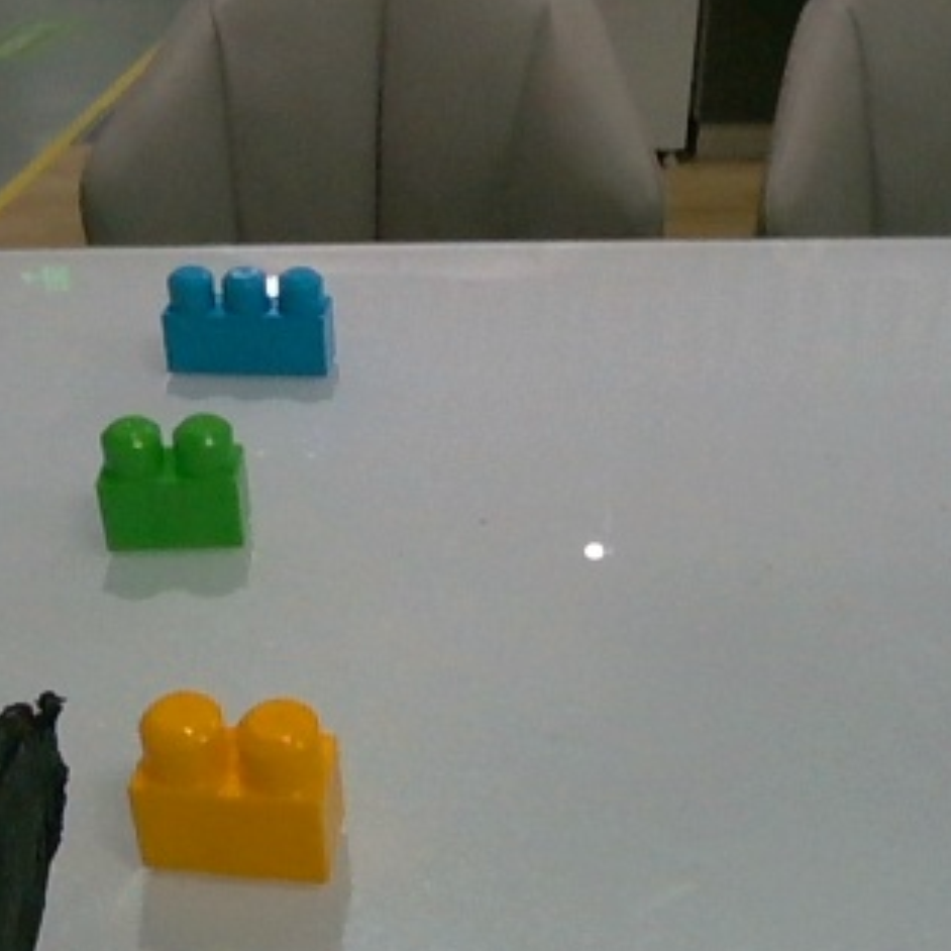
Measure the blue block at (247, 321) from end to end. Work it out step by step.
Actual size ≈ 9.7 cm
Opposite edges: (165, 321), (331, 321)
Size in the image = 331 − 165 = 166 px
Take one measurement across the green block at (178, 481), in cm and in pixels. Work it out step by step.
Actual size ≈ 6.4 cm
Opposite edges: (97, 484), (243, 479)
Size in the image = √((243 − 97)² + (484 − 479)²) = 146 px
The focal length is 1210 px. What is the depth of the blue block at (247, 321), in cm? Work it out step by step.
Distance from the camera = focal length × actual size ÷ size in the image = 1210 × 9.7 ÷ 166 = 70.7 cm
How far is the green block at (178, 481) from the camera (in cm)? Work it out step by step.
Distance from the camera = focal length × actual size ÷ size in the image = 1210 × 6.4 ÷ 146 = 53.0 cm
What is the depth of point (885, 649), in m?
0.49
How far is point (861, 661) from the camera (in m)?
0.48
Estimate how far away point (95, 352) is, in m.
0.74
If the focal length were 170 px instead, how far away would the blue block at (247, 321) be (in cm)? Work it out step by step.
Distance from the camera = focal length × actual size ÷ size in the image = 170 × 9.7 ÷ 166 = 9.9 cm
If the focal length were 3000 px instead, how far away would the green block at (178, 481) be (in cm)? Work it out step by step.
Distance from the camera = focal length × actual size ÷ size in the image = 3000 × 6.4 ÷ 146 = 131.5 cm
